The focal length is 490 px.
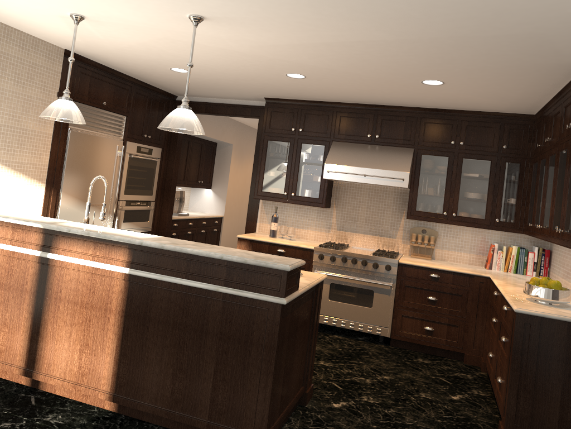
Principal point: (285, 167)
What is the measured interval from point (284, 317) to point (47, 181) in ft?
9.99

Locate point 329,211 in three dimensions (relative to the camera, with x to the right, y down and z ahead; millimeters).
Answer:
(538, 541, 6046)

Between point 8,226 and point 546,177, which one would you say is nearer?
point 8,226

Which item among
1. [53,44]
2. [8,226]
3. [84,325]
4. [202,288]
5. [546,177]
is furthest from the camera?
[53,44]

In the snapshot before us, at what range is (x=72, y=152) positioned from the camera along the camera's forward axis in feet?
16.4

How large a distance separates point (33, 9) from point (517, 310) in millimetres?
4011

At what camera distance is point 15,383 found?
3300mm

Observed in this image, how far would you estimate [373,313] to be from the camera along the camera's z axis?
5195 millimetres

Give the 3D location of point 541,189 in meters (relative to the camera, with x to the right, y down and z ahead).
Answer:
(2.35, 0.19, 4.52)

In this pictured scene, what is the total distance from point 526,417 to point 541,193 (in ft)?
6.75

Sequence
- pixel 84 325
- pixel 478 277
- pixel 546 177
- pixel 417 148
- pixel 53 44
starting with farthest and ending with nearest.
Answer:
1. pixel 417 148
2. pixel 478 277
3. pixel 53 44
4. pixel 546 177
5. pixel 84 325

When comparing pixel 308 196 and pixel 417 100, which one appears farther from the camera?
pixel 308 196

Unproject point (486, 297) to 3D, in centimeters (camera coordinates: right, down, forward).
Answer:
(200, 129, 489)

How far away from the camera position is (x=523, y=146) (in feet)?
17.0

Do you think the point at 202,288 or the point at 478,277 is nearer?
the point at 202,288

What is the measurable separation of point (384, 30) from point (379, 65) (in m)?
0.85

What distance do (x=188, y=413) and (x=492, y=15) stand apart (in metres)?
2.83

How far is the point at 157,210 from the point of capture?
6626mm

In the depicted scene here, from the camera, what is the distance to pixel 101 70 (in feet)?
17.4

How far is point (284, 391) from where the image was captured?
9.86 ft

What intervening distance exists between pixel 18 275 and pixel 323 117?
12.0ft

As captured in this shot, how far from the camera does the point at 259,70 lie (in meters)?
4.68

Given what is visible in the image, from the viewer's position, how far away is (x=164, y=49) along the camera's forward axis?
4.33 metres
